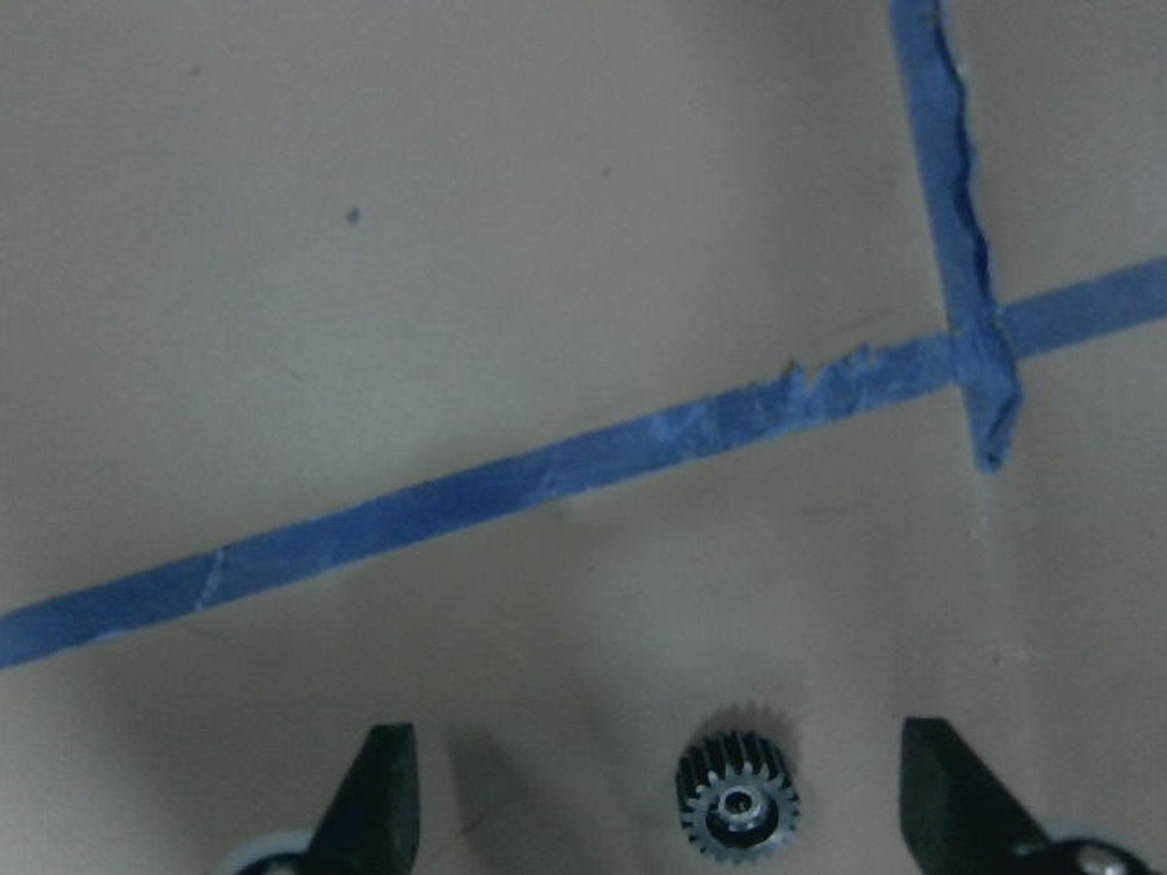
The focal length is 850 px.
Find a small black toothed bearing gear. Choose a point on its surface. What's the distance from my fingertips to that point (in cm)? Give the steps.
Where the fingertips would meet: at (653, 744), depth ≈ 16.0 cm
Small black toothed bearing gear: at (735, 792), depth ≈ 15.7 cm
Ahead = object depth - fingertip depth = 15.7 - 16.0 = -0.3 cm
Right of the fingertips ≈ 1.5 cm
Down from the fingertips ≈ 0.8 cm
Total distance = √(ahead² + right² + down²) = √((-0.3)² + 1.5² + 0.8²) = 1.7 cm
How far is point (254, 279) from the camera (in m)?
0.138
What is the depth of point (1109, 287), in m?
0.141
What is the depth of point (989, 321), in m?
0.142
